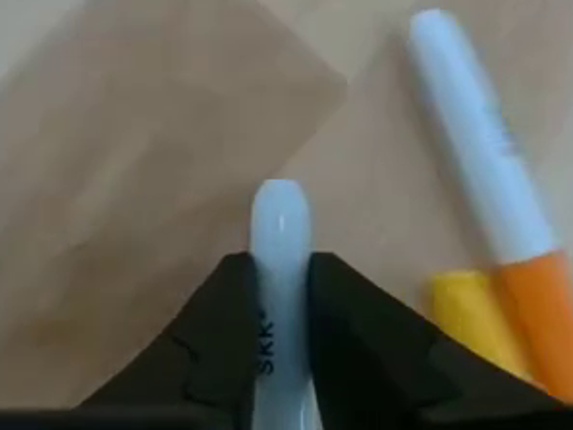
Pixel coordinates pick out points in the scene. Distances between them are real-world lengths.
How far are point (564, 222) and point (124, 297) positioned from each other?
0.308 feet

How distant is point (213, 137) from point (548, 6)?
8.5 cm

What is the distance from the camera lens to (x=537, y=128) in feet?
0.452

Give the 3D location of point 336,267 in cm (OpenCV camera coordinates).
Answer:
(0.8, 0.8, 10.2)

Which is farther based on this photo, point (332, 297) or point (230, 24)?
point (230, 24)

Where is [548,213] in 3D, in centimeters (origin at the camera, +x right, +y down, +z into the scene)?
(5.5, -0.1, 13.7)

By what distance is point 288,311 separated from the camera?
0.336 ft

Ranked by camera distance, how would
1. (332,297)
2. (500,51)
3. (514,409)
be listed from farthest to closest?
(500,51) > (332,297) > (514,409)

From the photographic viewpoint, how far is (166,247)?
105 millimetres

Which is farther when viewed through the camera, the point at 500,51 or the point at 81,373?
the point at 500,51

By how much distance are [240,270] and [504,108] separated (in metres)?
0.072

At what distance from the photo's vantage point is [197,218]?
107 mm

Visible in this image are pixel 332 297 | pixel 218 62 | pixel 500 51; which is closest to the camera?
pixel 332 297

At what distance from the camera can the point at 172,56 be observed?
107 millimetres

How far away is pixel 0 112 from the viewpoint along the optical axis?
96 millimetres

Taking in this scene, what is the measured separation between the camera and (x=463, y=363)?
0.070m

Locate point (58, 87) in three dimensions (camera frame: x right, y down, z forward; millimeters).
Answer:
(-38, -21, 100)

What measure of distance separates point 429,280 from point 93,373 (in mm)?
65

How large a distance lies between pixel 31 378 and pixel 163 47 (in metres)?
0.059

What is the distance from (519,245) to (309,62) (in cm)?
5.2

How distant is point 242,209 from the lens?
0.111m

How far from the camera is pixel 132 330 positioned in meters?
0.102

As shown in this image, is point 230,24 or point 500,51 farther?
point 500,51
